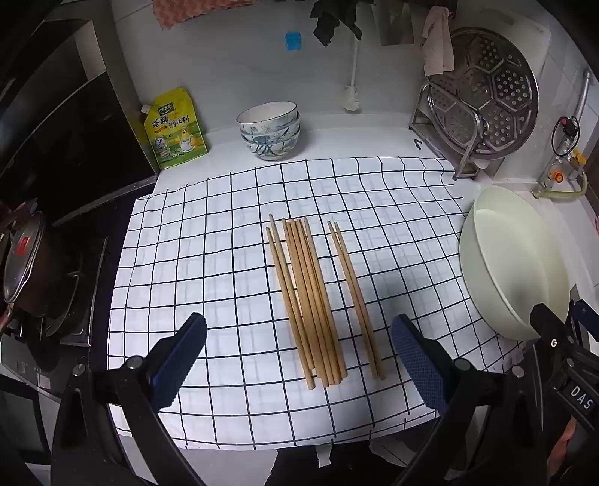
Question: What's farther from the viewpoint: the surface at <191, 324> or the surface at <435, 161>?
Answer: The surface at <435, 161>.

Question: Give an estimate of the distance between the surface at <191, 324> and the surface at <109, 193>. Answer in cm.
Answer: Around 57.1 cm.

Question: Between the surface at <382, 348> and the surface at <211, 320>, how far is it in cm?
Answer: 22.2 cm or so.

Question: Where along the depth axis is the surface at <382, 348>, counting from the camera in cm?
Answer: 25.4 cm, roughly.

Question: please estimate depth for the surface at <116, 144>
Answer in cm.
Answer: I'd estimate 33.2 cm.

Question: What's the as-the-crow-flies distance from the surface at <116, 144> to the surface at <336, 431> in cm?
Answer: Close to 62.6 cm.

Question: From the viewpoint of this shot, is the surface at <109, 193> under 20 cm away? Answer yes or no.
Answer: No

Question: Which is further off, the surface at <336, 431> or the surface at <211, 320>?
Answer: It's the surface at <211, 320>.

